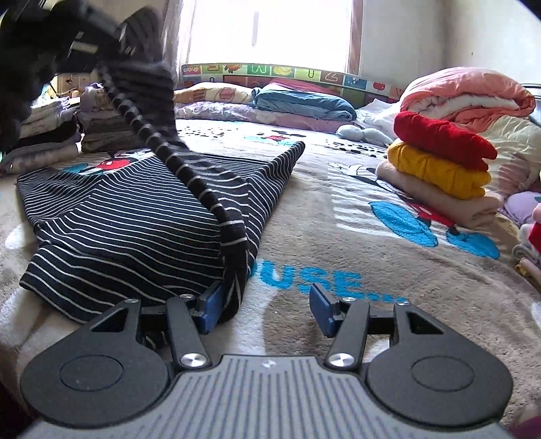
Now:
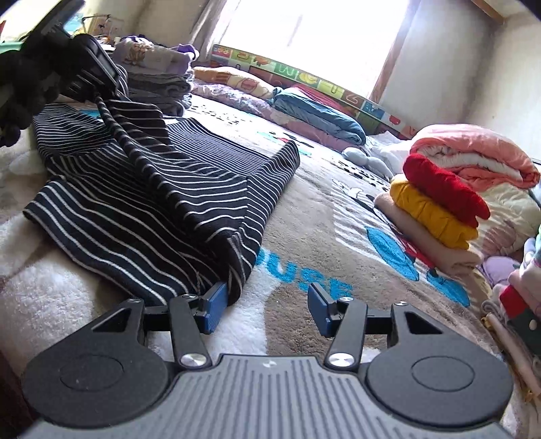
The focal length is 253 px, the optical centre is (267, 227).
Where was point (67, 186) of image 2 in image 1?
[54, 249]
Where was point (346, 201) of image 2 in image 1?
[346, 181]
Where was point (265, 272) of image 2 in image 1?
[259, 283]
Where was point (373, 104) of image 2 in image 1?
[353, 76]
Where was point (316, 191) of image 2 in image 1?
[312, 181]
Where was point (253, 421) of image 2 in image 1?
on the gripper
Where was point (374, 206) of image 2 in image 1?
[376, 178]
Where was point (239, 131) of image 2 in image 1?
[224, 143]
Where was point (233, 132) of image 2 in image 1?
[218, 145]
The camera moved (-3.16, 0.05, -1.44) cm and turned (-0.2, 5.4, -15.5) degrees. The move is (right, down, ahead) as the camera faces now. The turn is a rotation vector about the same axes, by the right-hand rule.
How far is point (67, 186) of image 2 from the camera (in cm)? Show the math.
Same point in image 1: (54, 249)
Lens distortion: too large to triangulate
Estimated depth ~ 15.5 cm
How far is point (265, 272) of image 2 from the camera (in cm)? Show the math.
Same point in image 1: (259, 283)
Lens distortion: small
With the camera's turn undone = (259, 283) rotated by (0.2, -5.4, 15.5) degrees = (221, 275)
Parallax in x = 221 - 265 = -44 px
Pixels from centre = 221 - 267 = -46 px
Depth = (focal length * move right - pixels from centre * move ahead) / parallax = (253 * (-3.16) - (-46) * (-1.44)) / (-44) = (-799.48 - 66.24) / (-44) = -865.72 / (-44) = 19.7 cm
